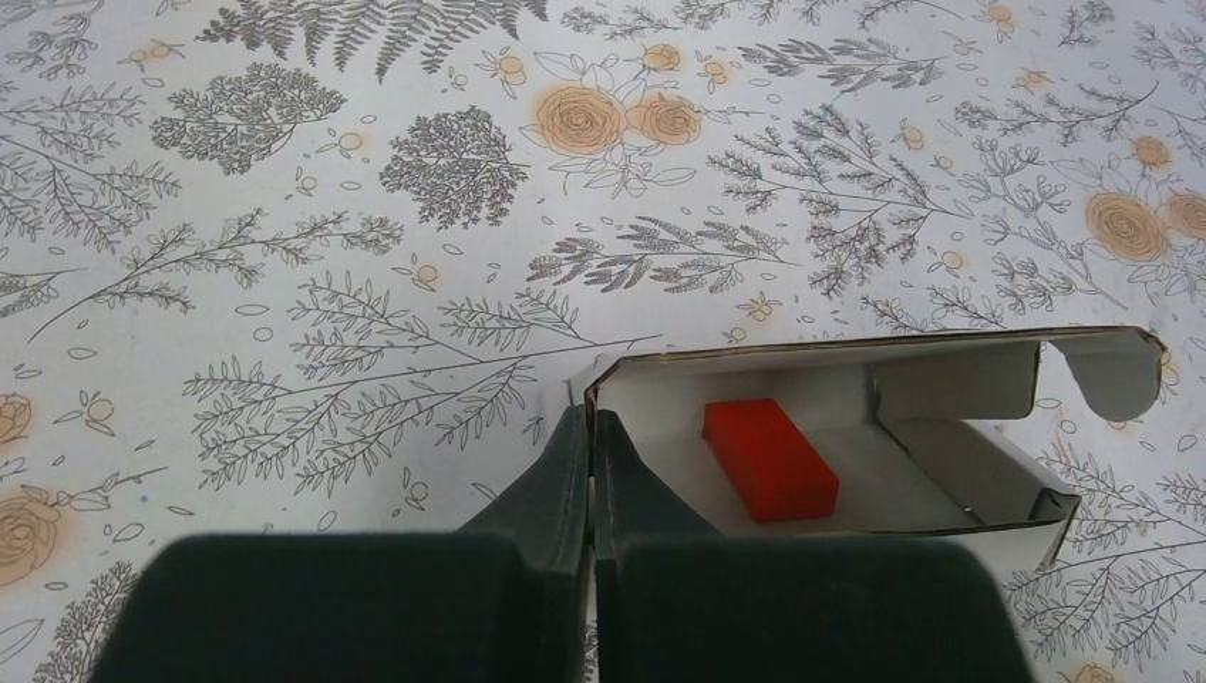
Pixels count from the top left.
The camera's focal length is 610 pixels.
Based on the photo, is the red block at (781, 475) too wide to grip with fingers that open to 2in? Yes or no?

No

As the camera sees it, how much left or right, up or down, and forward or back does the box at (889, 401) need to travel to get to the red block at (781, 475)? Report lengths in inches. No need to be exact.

left 2 / down 1 / back 1

